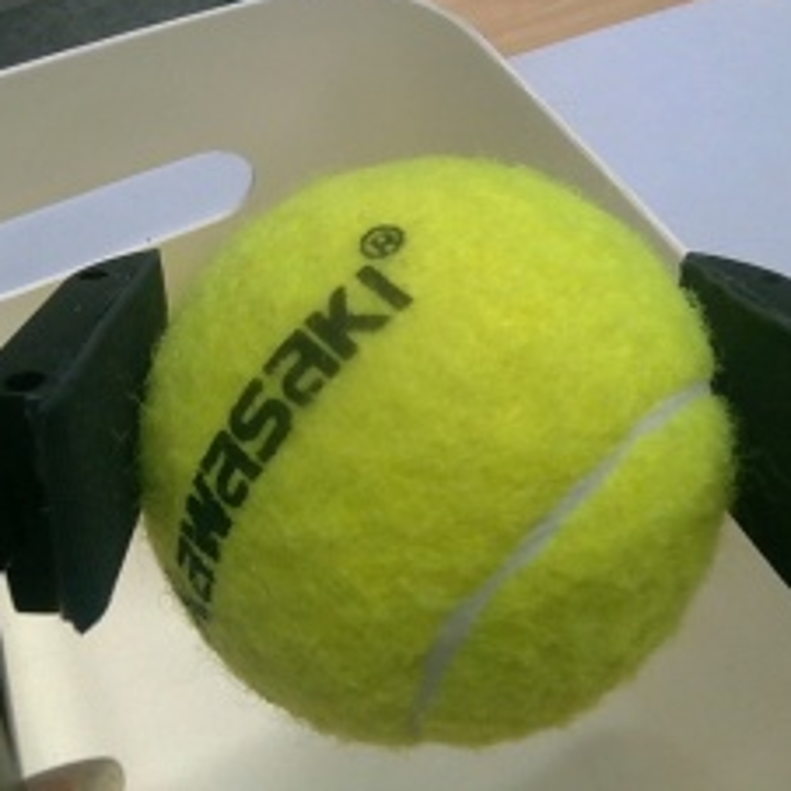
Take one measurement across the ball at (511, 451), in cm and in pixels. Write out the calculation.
Real size ≈ 6.6 cm
Endpoints: (145, 451), (729, 451)
Size in pixels = 729 − 145 = 584 px
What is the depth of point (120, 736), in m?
0.226
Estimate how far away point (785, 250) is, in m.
0.321
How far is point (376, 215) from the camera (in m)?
0.081
